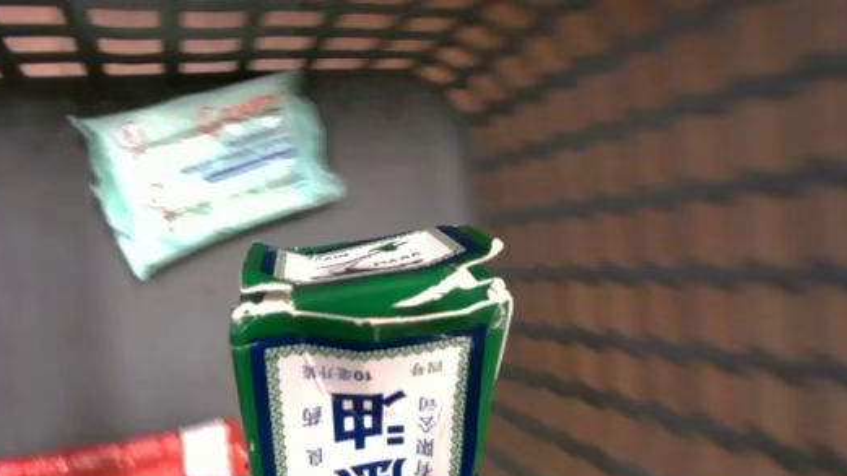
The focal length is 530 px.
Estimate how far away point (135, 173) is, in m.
0.264
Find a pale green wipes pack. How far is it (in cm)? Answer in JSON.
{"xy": [208, 163], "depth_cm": 27.6}
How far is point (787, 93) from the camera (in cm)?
18.0
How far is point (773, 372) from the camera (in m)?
0.198
